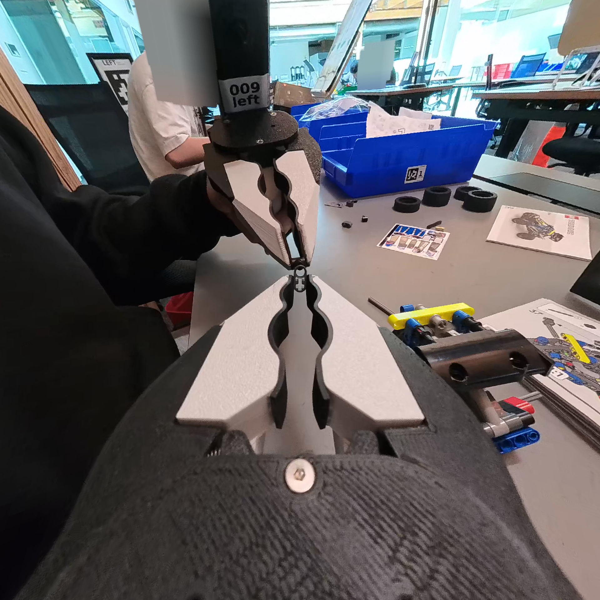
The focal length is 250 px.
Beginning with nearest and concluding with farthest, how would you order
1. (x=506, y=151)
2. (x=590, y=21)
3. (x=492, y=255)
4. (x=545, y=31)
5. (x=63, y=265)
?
(x=63, y=265) < (x=492, y=255) < (x=590, y=21) < (x=506, y=151) < (x=545, y=31)

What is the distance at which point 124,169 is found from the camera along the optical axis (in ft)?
3.988

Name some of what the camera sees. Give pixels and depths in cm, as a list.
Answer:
- small black pin (298, 260): 15.8 cm

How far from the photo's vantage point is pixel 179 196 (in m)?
0.290

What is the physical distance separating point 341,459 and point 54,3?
5988 millimetres

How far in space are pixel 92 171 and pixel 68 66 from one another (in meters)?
4.198

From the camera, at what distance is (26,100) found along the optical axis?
54.3 cm

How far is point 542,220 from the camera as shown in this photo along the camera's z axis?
0.366 metres

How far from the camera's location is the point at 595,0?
3.862 ft

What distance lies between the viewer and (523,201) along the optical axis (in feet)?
1.422

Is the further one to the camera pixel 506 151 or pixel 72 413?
pixel 506 151

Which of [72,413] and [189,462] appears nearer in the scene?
[189,462]

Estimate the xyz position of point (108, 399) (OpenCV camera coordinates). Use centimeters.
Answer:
(-14.0, 7.3, 18.4)

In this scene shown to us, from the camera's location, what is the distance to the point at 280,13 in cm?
425.0

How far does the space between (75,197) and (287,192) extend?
273mm

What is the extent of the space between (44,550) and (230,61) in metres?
0.301

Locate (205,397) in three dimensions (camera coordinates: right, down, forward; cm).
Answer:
(-2.6, 2.7, 6.8)

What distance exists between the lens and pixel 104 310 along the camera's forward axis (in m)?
0.224
